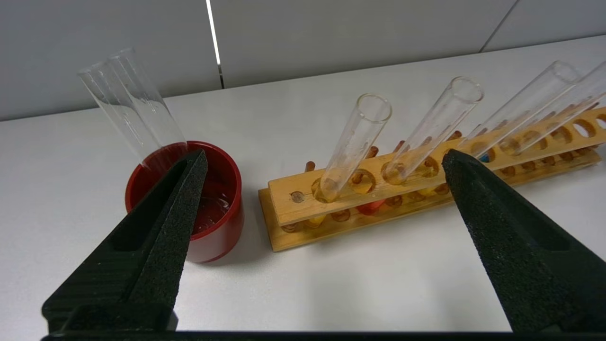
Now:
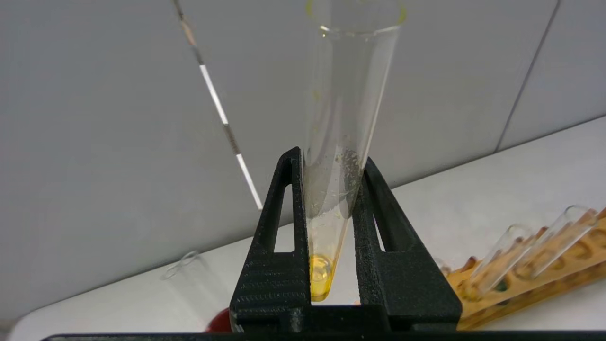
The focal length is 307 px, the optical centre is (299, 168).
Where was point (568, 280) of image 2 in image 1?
[526, 173]
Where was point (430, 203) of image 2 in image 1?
[408, 89]
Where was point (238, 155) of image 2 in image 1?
out of view
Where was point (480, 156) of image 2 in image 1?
[464, 52]
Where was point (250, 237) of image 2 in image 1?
[198, 94]
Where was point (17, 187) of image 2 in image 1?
out of view
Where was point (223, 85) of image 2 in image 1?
out of view
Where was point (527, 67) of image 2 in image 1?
out of view
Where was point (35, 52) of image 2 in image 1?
out of view
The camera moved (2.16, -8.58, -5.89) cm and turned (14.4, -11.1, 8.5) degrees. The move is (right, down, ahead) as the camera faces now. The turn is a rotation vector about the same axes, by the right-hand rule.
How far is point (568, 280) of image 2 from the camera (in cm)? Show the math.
Match in image 1: (526, 173)
Lens distortion: small
Corrected for the turn = (526, 173) rotated by (-14.4, 11.1, -8.5) degrees = (647, 214)
Shift in x = 647 - 568 = 79 px
Pixels from centre = 647 - 299 = 348 px
Depth = (focal length · move right - pixels from centre · move ahead) / shift = (307 · 2.16 - 348 · (-5.89)) / 79 = (663.12 - (-2049.72)) / 79 = 2712.84 / 79 = 34.3 cm
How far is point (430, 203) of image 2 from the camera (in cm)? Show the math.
Match in image 1: (408, 89)
Lens distortion: small
Corrected for the turn = (408, 89) rotated by (-14.4, 11.1, -8.5) degrees = (466, 144)
Shift in y = 144 - 203 = -59 px
Pixels from centre = 144 - 168 = -24 px
Depth = (focal length · move down - pixels from centre · move ahead) / shift = (307 · (-8.58) - (-24) · (-5.89)) / (-59) = (-2634.06 - 141.36) / (-59) = -2775.42 / (-59) = 47.0 cm
